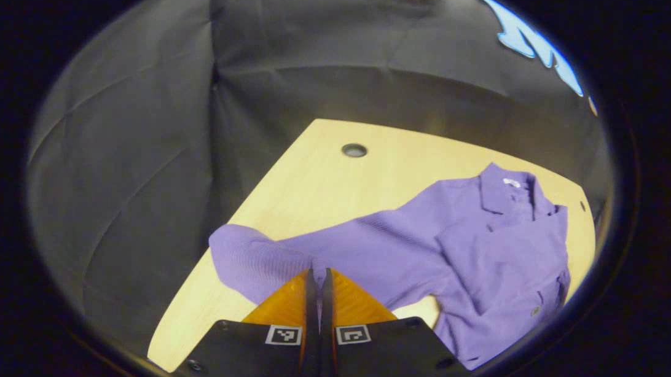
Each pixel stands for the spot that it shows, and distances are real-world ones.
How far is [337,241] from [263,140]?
0.620m

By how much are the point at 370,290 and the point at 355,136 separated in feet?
1.114

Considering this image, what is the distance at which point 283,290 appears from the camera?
0.104 meters

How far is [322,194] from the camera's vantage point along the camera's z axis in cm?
26.8

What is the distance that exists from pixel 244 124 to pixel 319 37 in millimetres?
456

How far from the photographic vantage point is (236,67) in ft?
1.552

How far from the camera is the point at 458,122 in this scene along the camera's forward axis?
0.422m

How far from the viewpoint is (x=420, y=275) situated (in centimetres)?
18.8

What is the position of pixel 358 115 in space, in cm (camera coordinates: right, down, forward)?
(6.9, -23.7, 52.3)

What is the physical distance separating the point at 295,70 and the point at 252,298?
59.9cm

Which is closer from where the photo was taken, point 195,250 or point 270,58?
point 270,58

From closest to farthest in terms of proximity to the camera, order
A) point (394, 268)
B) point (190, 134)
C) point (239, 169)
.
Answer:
point (394, 268) → point (190, 134) → point (239, 169)

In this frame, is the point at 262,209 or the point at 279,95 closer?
the point at 262,209

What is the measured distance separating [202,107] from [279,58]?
0.358 m

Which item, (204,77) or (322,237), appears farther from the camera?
(204,77)

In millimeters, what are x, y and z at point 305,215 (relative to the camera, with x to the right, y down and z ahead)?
(-37, 39, 239)

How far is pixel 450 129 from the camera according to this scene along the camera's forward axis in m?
0.451

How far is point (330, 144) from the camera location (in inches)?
14.79

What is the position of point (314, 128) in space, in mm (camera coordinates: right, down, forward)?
(-46, -157, 433)

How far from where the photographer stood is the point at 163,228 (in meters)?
0.470

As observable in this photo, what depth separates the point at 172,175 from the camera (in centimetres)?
49.8

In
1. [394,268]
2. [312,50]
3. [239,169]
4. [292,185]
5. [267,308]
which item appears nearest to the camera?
[267,308]

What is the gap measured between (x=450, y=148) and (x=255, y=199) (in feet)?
1.421
